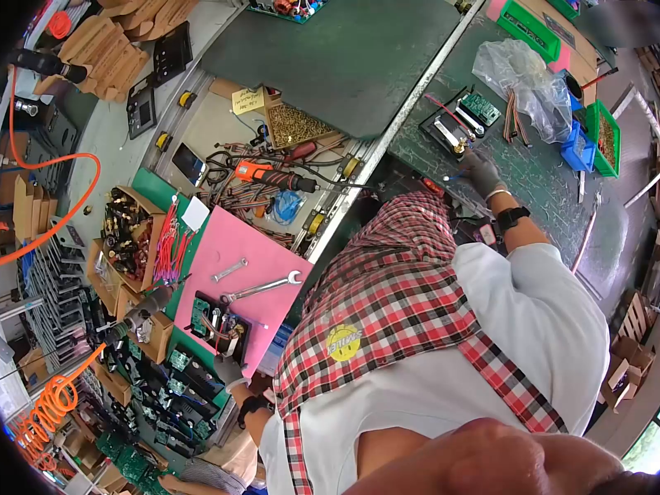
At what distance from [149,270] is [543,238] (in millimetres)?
906

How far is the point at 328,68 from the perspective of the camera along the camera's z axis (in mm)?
511

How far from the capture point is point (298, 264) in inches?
22.69

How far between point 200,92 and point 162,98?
0.136m

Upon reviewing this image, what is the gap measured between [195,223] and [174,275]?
16.4 cm

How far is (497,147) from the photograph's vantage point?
49.6 centimetres

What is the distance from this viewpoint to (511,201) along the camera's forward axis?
36.3cm

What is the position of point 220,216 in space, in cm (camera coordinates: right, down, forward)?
(-27.0, -7.5, 57.8)

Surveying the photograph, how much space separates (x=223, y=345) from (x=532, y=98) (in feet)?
3.520

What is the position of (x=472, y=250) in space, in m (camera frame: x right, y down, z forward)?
(0.154, 0.003, 0.244)

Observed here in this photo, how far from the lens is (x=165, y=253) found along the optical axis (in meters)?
0.598

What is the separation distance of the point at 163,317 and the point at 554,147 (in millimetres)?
1288

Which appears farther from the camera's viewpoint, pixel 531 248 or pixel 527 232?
pixel 527 232

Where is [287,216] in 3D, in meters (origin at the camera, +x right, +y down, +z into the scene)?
(-0.109, -0.079, 0.638)

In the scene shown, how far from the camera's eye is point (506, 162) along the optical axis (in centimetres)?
50.1

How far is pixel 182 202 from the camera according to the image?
587mm

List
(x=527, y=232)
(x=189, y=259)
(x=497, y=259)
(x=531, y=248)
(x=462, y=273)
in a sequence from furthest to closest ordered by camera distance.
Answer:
1. (x=189, y=259)
2. (x=527, y=232)
3. (x=531, y=248)
4. (x=497, y=259)
5. (x=462, y=273)

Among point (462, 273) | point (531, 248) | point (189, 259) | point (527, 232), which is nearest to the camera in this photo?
point (462, 273)

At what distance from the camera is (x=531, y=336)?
0.143 m

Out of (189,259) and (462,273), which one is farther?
(189,259)

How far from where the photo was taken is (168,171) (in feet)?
2.166

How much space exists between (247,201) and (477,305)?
1.987ft

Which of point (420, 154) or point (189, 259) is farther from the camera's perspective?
point (189, 259)
